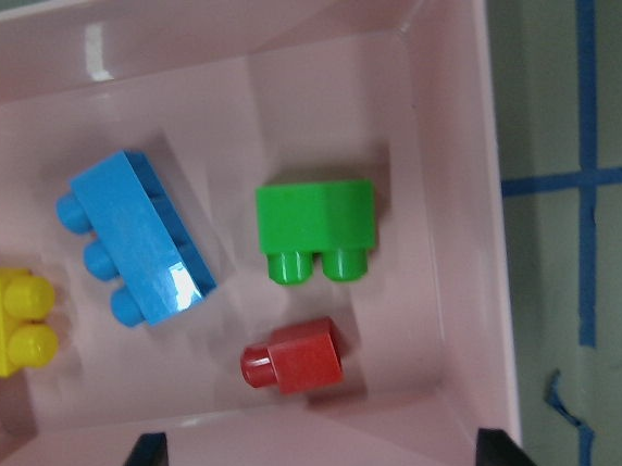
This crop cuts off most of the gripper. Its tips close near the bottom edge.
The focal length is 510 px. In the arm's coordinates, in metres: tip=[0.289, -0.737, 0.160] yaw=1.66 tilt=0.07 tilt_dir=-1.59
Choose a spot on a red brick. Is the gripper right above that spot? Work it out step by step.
Red brick: at (294, 357)
Going straight down, the gripper lands at: (321, 340)
Offset right in the picture ≈ -0.016 m
Offset up in the picture ≈ -0.011 m
Picture right, in the arm's axes = (cos(yaw), sin(yaw)) = (cos(1.66), sin(1.66)) = (-0.089, 0.996)
Picture up, in the arm's axes = (-sin(yaw), cos(yaw)) = (-0.996, -0.089)
Move = offset right * picture right + offset up * picture up = -0.016 * (-0.089, 0.996) + (-0.011) * (-0.996, -0.089) = (0.012, -0.015) m
Goal = tip + move = (0.289, -0.737) + (0.012, -0.015) = (0.301, -0.752) m
Distance to move = sqrt(0.012^2 + (-0.015)^2) = 0.019 m
Lined up (within 0.02 m)? 0.019 < 0.02, so yes
